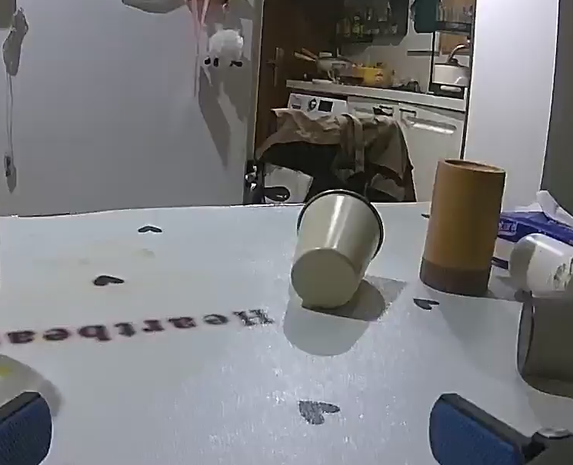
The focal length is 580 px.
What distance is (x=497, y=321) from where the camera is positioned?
464 mm

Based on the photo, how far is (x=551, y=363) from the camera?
0.354m

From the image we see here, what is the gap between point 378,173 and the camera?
1.503 m

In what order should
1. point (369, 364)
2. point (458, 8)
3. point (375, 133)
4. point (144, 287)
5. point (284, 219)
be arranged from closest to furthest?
1. point (369, 364)
2. point (144, 287)
3. point (284, 219)
4. point (375, 133)
5. point (458, 8)

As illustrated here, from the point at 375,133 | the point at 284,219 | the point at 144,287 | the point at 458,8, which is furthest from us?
the point at 458,8

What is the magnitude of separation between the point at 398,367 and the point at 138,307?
0.201m

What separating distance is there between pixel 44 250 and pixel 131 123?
2.500 ft

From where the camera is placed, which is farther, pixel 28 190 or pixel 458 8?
pixel 458 8

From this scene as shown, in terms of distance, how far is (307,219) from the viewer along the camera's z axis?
1.665 ft

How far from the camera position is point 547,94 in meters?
1.726

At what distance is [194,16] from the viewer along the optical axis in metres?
1.238

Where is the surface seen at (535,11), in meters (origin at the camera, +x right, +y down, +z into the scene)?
(0.854, -0.756, 1.726)

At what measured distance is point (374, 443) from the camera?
0.289 metres

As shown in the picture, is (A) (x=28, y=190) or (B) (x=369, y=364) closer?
(B) (x=369, y=364)

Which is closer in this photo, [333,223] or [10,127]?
[333,223]

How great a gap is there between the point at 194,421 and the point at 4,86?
1.068m

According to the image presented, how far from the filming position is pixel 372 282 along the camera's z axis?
530 mm

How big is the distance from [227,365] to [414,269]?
0.284 meters

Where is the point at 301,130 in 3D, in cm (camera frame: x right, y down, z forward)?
(3.7, -24.9, 139.2)

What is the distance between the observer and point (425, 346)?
40.9 cm

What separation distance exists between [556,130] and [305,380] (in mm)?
1711

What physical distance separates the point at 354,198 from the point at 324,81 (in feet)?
8.800

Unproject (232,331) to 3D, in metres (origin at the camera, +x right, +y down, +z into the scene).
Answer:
(-0.038, 0.071, 0.406)
